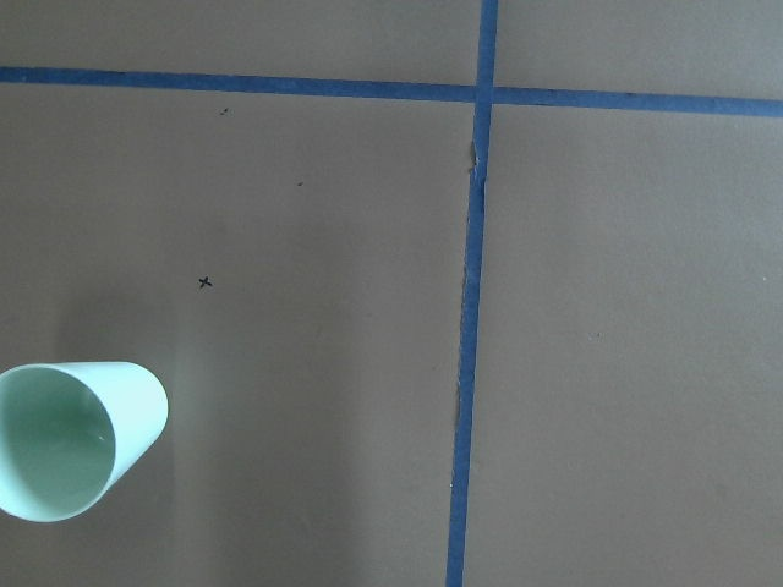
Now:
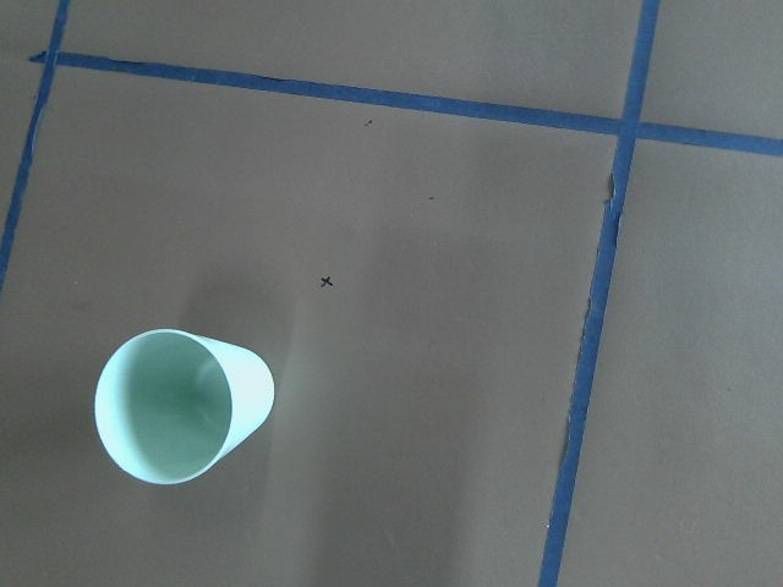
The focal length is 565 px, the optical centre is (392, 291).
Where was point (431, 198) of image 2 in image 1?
[300, 184]
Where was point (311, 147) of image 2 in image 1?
[167, 143]
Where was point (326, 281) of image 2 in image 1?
[204, 282]
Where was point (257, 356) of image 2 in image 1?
[143, 368]
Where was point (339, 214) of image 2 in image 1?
[207, 211]
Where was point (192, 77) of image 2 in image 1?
[23, 78]
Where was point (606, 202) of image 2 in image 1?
[470, 170]
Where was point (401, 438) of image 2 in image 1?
[303, 426]
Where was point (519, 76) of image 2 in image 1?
[372, 49]
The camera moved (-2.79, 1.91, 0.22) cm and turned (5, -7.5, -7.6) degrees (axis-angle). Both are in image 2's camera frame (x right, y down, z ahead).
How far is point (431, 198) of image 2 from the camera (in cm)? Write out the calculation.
In image 1: (300, 184)
Lens distortion: small
Without the rotation = (300, 184) rotated by (-5, 7.5, 7.6) degrees = (387, 229)
Disparity in x = 387 - 431 = -44 px
Pixels from centre = 387 - 392 = -5 px
Depth = (focal length * move right - pixels from centre * move ahead) / disparity = (565 * (-2.79) - (-5) * 0.22) / (-44) = (-1576.35 - (-1.1)) / (-44) = -1575.25 / (-44) = 35.8 cm
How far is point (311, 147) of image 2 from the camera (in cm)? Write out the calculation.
In image 1: (167, 143)
Lens distortion: small
Without the rotation = (167, 143) rotated by (-5, 7.5, 7.6) degrees = (269, 177)
Disparity in x = 269 - 311 = -42 px
Pixels from centre = 269 - 392 = -123 px
Depth = (focal length * move right - pixels from centre * move ahead) / disparity = (565 * (-2.79) - (-123) * 0.22) / (-42) = (-1576.35 - (-27.06)) / (-42) = -1549.29 / (-42) = 36.9 cm
